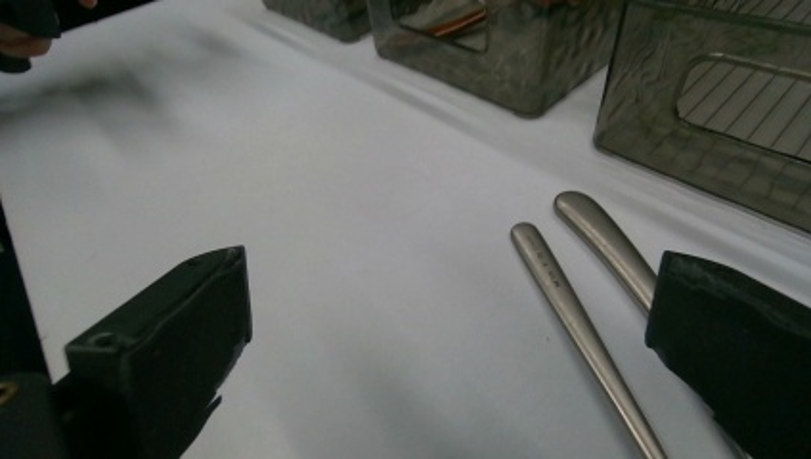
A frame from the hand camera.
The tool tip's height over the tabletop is 6.1 centimetres.
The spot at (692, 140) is 2.5 centimetres above the tabletop.
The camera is 15.1 centimetres above the tabletop.
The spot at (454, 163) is 0.0 centimetres above the tabletop.
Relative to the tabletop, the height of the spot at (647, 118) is 2.7 centimetres.
